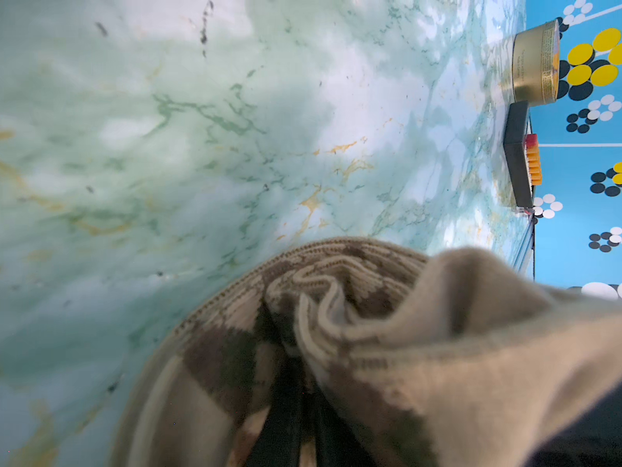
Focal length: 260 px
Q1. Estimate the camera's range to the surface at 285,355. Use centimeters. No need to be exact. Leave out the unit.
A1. 9

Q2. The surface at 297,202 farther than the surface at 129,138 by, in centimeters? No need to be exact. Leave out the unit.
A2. 4

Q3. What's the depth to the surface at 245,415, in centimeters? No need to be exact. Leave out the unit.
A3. 8

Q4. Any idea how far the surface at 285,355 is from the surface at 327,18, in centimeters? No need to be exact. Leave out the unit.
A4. 12

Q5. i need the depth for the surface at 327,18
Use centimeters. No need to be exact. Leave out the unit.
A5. 10

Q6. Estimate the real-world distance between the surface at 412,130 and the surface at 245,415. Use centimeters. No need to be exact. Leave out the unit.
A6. 16

